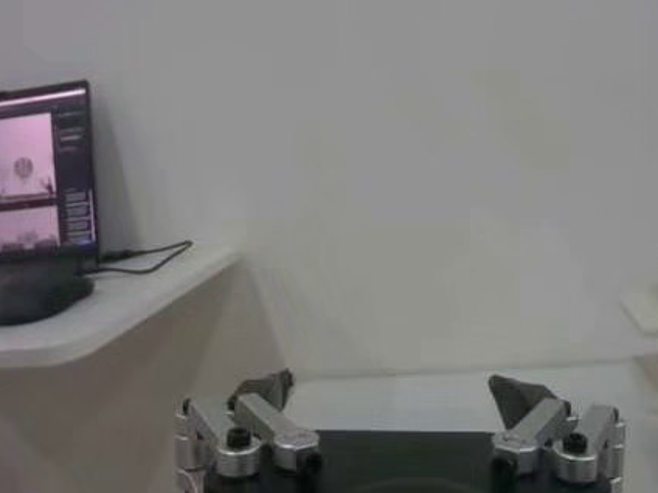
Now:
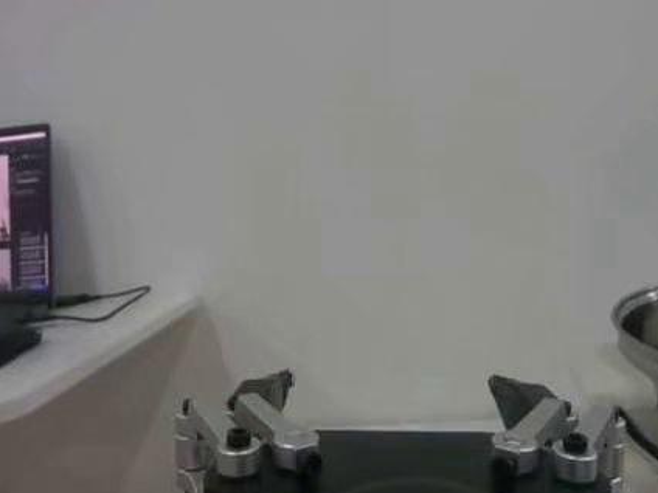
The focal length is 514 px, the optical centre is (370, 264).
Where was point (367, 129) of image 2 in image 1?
[404, 76]
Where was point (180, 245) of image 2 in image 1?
[220, 199]
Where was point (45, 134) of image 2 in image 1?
[85, 90]
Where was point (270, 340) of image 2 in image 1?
[310, 292]
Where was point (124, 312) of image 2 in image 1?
[169, 265]
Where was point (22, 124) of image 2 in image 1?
[62, 82]
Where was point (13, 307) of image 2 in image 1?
[63, 261]
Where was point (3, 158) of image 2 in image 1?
[46, 117]
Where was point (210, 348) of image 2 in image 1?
[251, 300]
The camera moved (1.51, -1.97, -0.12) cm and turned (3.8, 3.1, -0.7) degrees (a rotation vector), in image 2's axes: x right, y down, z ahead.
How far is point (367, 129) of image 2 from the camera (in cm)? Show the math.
Same point in image 1: (404, 76)
Lens distortion: small
With the camera's turn undone = (404, 76) rotated by (-3.8, -3.1, 0.7) degrees = (378, 114)
Parallax in y = 114 - 129 = -15 px
Pixels from centre = 114 - 264 = -150 px
Depth = (focal length * move down - pixels from centre * move ahead) / parallax = (514 * (-1.97) - (-150) * (-0.12)) / (-15) = (-1012.58 - 18) / (-15) = -1030.58 / (-15) = 68.7 cm
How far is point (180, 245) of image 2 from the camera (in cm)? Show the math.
Same point in image 1: (220, 199)
Lens distortion: small
With the camera's turn undone = (220, 199) rotated by (-3.8, -3.1, 0.7) degrees = (191, 231)
Parallax in y = 231 - 245 = -14 px
Pixels from centre = 231 - 264 = -33 px
Depth = (focal length * move down - pixels from centre * move ahead) / parallax = (514 * (-1.97) - (-33) * (-0.12)) / (-14) = (-1012.58 - 3.96) / (-14) = -1016.54 / (-14) = 72.6 cm
